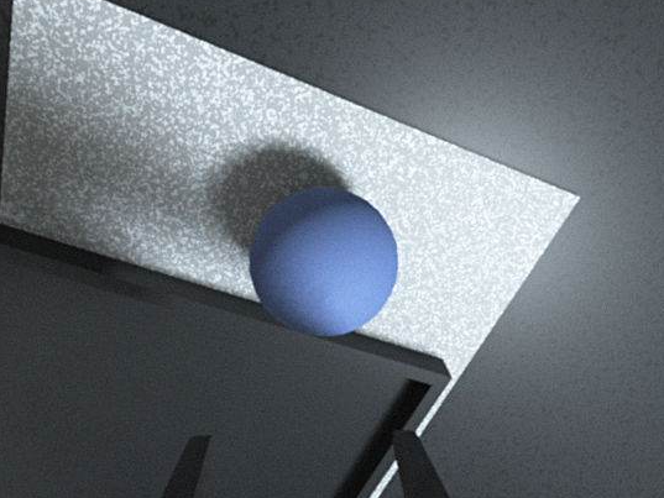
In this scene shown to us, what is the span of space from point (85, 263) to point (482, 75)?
17.8cm

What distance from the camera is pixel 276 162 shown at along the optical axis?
0.562ft

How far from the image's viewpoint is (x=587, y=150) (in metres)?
0.18

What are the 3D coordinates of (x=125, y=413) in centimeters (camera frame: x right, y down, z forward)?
(-11.0, 8.8, 21.5)

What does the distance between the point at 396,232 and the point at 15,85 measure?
0.524 ft

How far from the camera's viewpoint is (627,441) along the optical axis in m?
0.27

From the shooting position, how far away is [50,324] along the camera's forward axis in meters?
0.19

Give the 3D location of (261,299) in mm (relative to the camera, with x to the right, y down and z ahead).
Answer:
(-26, 18, 149)

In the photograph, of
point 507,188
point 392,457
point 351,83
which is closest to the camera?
point 351,83

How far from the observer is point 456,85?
0.17 metres

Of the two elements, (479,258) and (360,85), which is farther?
(479,258)

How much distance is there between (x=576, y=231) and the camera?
0.660ft

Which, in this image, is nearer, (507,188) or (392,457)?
(507,188)

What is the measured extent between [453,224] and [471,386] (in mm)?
103

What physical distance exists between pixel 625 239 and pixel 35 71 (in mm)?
261

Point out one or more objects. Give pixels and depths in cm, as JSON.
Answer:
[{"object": "ball", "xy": [323, 261], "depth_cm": 13.2}, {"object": "tray", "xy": [121, 398], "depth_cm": 21.0}]

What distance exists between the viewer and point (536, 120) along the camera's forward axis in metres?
0.18

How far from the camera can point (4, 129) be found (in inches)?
6.22
